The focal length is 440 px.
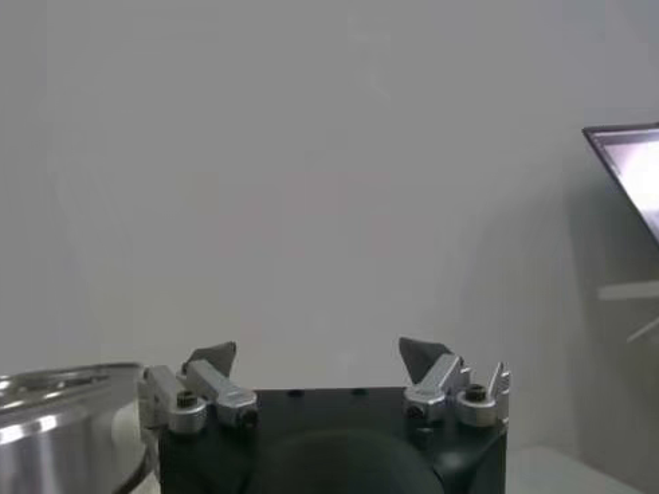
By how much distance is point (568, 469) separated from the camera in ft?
1.83

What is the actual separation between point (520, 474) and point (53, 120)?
808mm

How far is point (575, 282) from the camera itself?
707mm

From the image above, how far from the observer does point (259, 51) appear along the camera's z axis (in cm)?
68.9

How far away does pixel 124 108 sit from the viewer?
653 millimetres

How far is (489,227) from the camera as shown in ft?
2.31

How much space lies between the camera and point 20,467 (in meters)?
0.21

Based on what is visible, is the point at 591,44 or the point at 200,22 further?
the point at 591,44

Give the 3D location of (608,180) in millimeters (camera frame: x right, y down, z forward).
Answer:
(454, -108, 740)

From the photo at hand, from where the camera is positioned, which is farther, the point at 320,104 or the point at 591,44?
the point at 591,44

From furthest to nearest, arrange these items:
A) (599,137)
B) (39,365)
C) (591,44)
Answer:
(591,44) → (599,137) → (39,365)

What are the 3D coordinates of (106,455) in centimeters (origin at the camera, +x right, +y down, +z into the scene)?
(-13.6, 12.7, 25.8)

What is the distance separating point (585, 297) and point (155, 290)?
2.162 ft

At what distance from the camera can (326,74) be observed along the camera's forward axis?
2.292 feet

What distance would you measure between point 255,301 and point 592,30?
72.2 cm

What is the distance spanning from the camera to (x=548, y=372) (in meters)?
0.68

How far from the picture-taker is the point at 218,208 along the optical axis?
65.6cm

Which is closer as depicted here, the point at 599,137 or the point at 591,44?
the point at 599,137

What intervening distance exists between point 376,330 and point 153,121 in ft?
1.51

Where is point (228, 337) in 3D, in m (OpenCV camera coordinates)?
(-0.148, 0.132, 0.637)

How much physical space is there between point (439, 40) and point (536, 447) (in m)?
0.64

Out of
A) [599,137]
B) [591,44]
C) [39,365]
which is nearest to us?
[39,365]

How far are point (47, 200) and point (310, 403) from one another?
2.055 feet
